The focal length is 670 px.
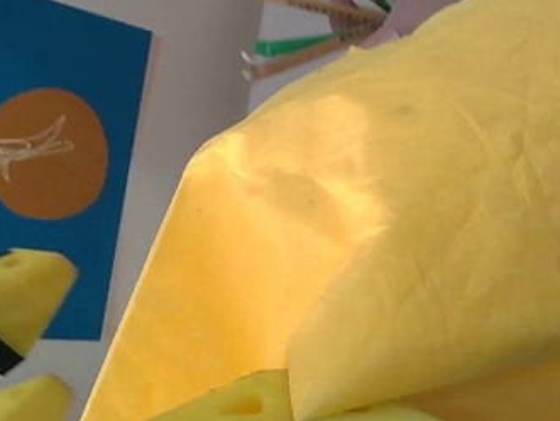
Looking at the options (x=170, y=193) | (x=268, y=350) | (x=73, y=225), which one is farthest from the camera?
(x=170, y=193)

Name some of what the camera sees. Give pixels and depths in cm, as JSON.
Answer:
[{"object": "yellow napkin", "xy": [511, 134], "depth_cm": 8.6}]

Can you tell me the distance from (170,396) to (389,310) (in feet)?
0.157

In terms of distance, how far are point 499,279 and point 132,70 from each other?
845mm

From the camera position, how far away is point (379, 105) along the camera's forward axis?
9.6 cm

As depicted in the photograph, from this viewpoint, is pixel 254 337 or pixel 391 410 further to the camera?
pixel 254 337

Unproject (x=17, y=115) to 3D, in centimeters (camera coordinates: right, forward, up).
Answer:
(-31.3, 79.0, 11.4)

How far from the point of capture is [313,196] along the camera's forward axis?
9.2 cm

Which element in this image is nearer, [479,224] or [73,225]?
[479,224]

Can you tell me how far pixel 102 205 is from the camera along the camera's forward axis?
85.7 cm

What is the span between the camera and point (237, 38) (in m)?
0.960

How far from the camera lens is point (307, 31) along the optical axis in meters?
0.822

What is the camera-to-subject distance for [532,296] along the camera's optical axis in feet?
0.267

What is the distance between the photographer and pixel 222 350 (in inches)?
4.27

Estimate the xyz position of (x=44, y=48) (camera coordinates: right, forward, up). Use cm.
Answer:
(-28.8, 80.3, 19.9)

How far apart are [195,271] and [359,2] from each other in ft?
1.733

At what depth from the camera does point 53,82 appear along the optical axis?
0.812 metres

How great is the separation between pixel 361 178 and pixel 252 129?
2.8 cm
